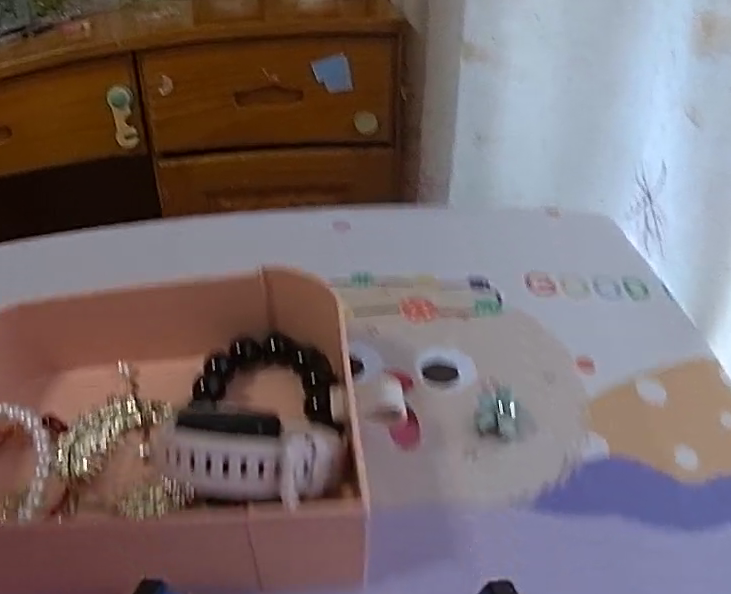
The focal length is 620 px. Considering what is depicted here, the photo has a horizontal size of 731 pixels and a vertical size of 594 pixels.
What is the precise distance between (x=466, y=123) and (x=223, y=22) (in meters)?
0.437

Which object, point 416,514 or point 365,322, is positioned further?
point 365,322

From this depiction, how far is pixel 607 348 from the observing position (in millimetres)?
309

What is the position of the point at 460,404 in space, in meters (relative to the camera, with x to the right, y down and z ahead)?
(0.043, 0.048, 0.272)

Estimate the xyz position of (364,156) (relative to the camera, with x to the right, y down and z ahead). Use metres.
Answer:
(0.000, -0.199, 0.846)

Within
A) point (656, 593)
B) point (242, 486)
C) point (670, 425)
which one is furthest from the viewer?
point (670, 425)

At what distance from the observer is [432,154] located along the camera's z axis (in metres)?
0.649

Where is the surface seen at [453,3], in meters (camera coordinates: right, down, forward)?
(0.078, -0.261, 0.491)

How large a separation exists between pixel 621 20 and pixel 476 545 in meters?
0.387

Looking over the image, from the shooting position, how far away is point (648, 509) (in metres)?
0.224

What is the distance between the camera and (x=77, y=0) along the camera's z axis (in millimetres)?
1122

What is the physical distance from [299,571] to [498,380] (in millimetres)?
140

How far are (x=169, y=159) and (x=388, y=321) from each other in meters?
0.615

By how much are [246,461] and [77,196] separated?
863mm

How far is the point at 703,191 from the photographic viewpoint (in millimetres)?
305

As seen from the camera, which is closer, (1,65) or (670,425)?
(670,425)

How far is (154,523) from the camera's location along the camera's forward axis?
163 mm

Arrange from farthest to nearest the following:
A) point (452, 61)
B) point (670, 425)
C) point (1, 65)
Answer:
point (1, 65) > point (452, 61) > point (670, 425)

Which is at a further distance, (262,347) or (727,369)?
(727,369)

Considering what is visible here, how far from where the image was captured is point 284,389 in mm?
272

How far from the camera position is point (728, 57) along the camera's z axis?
0.256 meters

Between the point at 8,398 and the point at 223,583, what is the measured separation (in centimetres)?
15.6

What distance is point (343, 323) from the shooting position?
23.6 centimetres
